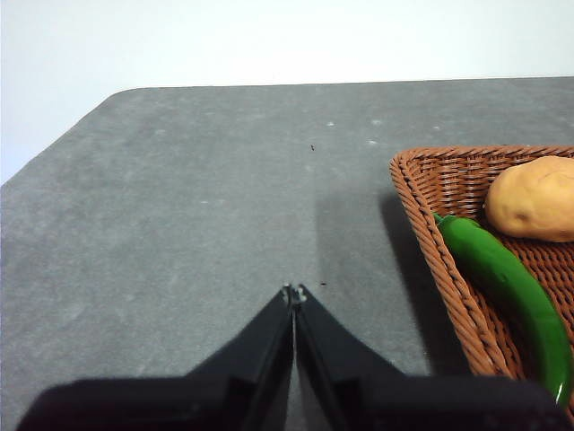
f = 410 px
Operator: What is the Euclidean distance between the spot at (503, 397) and the spot at (81, 245)?
(1) 93.9 centimeters (2) 58.7 centimeters (3) 36.7 centimeters (4) 22.9 centimeters
Robot: 3
Operator: Estimate how far from the lens the spot at (258, 254) is.
(1) 23.4 centimeters (2) 49.2 centimeters (3) 33.9 centimeters (4) 16.1 centimeters
Robot: 3
Operator: From this vantage point, how far off is the spot at (269, 375)?
(1) 8.4 centimeters (2) 3.0 centimeters (3) 14.0 centimeters (4) 5.0 centimeters
Robot: 1
